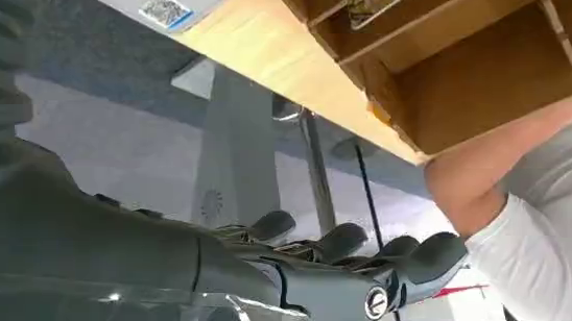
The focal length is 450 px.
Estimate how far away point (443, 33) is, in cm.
26.6
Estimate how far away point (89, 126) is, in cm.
177.7
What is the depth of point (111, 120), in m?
1.772
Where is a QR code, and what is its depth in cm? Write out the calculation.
Location: (164, 9)
Opposite edges: (150, 2), (184, 22)
Span in pixels = sqrt((184 - 150)**2 + (22 - 2)**2) = 39 px
Real span ~ 2.3 cm
Distance from the camera = focal length * real span / span in pixels = 450 * 2.3 / 39 = 26.5 cm
